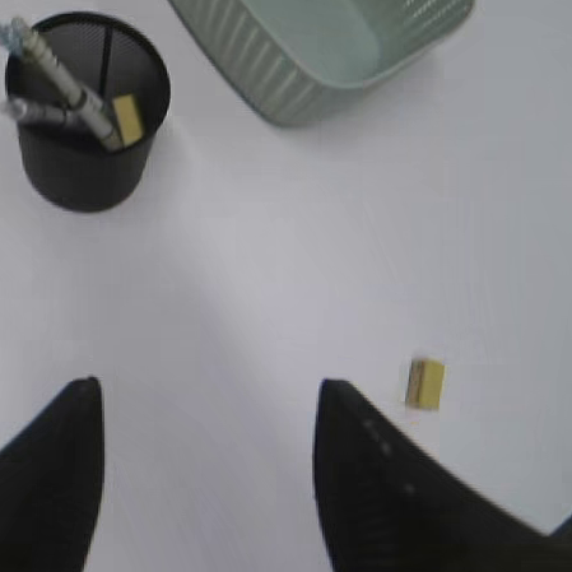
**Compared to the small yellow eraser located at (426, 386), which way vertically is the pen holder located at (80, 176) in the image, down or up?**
up

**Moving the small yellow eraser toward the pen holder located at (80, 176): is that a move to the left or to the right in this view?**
left

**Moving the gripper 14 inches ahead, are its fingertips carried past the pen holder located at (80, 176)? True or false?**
true

